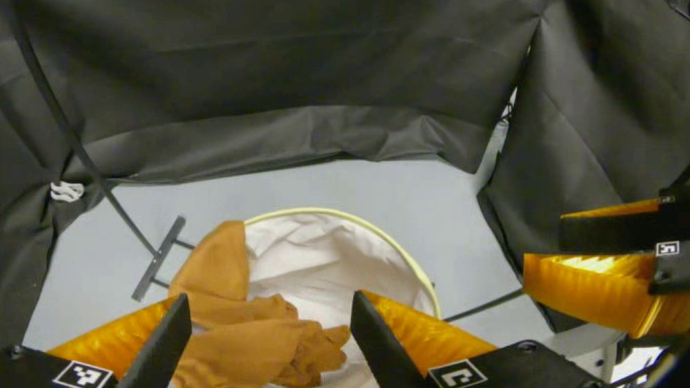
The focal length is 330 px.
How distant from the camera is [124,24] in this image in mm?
488

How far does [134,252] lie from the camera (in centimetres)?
80.1

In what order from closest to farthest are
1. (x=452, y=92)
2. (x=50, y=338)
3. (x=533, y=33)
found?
(x=50, y=338), (x=533, y=33), (x=452, y=92)

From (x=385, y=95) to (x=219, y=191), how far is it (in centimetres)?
65.8

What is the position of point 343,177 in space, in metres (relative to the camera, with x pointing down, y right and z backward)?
(-0.067, -0.004, -1.152)

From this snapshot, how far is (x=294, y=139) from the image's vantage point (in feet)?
3.42

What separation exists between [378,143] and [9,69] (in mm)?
1227

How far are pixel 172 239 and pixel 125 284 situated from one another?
220mm

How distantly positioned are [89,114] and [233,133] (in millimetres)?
459

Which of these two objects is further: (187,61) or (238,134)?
(238,134)

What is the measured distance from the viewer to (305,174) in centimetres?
112.0

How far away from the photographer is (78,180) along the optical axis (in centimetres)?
78.5

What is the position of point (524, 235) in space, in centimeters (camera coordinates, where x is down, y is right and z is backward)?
(19.9, 71.6, -112.0)

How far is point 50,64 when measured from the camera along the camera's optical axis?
472 millimetres

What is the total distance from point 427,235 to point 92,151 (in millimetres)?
1154

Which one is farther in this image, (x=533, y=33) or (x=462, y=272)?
(x=462, y=272)

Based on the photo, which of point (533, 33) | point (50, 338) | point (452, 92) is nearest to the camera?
point (50, 338)

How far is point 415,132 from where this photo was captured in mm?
1205

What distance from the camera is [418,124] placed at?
1.18 metres

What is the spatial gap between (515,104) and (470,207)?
490mm

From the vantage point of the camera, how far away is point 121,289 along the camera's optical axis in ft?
2.38

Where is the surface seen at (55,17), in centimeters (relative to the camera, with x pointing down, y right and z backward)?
(-43.2, -60.6, -37.5)

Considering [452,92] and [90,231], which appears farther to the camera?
[452,92]
